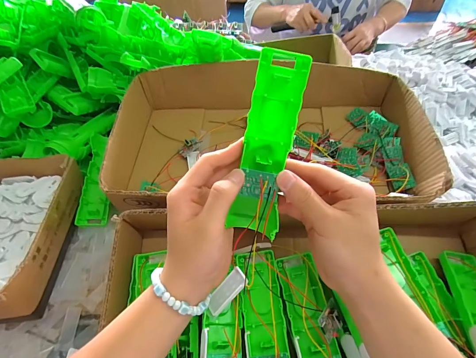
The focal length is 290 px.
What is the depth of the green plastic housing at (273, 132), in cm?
25.2
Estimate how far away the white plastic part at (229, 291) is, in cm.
29.4
